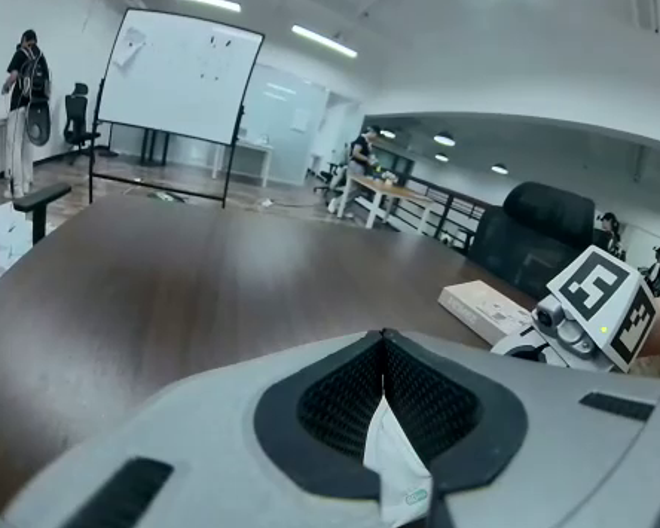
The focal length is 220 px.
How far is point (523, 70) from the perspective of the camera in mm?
1362

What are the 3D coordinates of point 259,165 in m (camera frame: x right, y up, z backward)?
(-1.532, 1.979, -4.399)

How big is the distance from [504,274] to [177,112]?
2.221 meters

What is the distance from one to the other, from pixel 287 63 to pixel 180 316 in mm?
5195

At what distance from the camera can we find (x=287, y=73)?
3.594m

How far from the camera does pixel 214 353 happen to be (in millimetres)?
252

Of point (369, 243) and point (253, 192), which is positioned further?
point (253, 192)

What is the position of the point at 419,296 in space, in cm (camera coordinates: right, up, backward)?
(19.2, -7.6, -46.8)

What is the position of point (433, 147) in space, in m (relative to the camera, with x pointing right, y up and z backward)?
(2.540, 2.885, -4.725)

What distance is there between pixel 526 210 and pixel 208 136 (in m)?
2.017

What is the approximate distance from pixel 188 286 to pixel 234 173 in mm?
4741

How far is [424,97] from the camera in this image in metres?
2.880

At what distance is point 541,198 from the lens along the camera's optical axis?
21.52 inches

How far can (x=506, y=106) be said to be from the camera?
170.1 cm

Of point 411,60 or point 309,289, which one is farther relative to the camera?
point 411,60

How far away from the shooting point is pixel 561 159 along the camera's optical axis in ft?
7.605

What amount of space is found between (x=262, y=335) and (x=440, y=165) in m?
5.753

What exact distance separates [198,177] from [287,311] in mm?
4023

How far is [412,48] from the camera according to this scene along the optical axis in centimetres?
292.5

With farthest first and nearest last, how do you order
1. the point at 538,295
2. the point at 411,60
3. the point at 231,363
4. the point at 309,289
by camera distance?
the point at 411,60
the point at 538,295
the point at 309,289
the point at 231,363

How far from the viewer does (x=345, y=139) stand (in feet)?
15.969

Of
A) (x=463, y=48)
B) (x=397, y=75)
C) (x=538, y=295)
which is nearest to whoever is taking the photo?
(x=538, y=295)

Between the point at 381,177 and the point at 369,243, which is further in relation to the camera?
the point at 381,177
